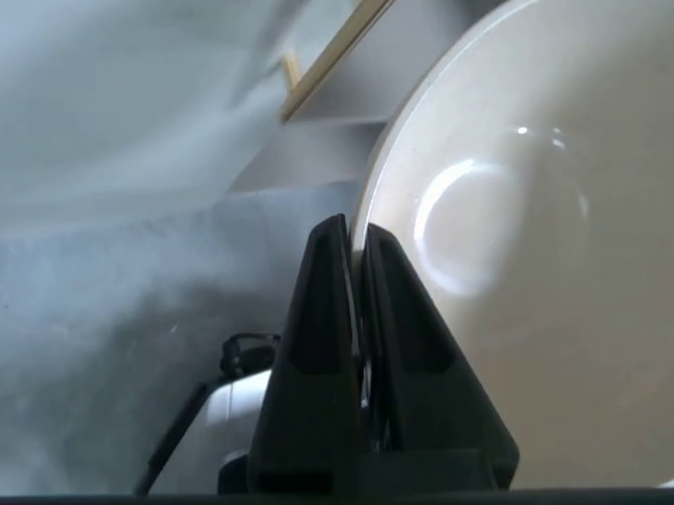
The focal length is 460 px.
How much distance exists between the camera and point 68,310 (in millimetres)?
700

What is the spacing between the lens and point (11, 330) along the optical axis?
664mm

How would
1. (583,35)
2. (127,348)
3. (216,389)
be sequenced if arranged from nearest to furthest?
(583,35)
(216,389)
(127,348)

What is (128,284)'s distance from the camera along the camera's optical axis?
743 millimetres

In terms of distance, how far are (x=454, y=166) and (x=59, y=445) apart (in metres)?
0.781

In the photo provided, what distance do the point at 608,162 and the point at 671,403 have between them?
87 millimetres

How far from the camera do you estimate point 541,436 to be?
157mm

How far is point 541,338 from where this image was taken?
6.97 inches

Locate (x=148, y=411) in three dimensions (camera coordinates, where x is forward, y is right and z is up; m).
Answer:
(0.748, -0.317, -0.267)

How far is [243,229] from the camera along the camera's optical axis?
2.736 ft

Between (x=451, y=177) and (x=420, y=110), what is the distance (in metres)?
0.040

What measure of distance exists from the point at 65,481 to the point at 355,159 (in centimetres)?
70.7

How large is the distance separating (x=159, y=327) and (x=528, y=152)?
71.8 cm

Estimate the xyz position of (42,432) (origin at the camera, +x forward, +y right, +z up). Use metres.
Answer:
(0.678, -0.454, -0.279)

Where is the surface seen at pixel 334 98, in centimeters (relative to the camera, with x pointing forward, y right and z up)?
(47.6, -0.3, 16.0)

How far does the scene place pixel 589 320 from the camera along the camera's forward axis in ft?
0.579

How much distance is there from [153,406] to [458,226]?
0.732 m

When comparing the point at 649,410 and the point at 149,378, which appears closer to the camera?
the point at 649,410

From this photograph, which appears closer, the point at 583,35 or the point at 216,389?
the point at 583,35

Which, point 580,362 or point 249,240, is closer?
point 580,362

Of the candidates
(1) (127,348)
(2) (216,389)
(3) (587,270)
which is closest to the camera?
(3) (587,270)

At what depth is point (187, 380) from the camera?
778 millimetres

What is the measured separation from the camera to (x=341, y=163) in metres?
0.795
